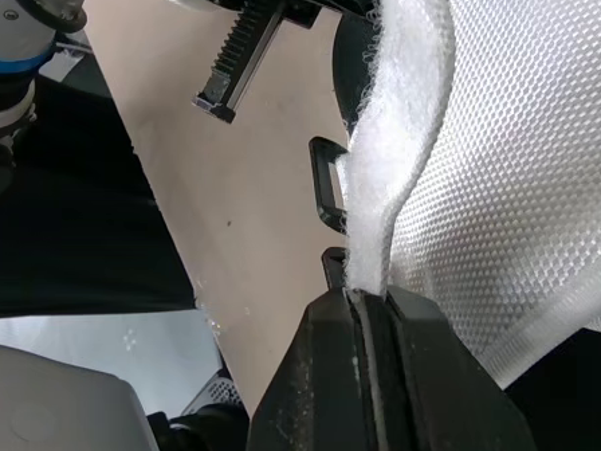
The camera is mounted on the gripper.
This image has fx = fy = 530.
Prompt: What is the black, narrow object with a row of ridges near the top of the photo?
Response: It is a ridged black gripper finger.

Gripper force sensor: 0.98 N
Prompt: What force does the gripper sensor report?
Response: 0.98 N

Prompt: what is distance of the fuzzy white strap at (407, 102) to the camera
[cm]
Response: 9cm

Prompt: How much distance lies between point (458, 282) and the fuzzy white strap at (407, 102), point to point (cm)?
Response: 4cm

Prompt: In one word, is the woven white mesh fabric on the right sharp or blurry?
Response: Sharp

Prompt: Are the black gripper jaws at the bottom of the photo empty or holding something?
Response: They are holding the edge of a soft strip of material.

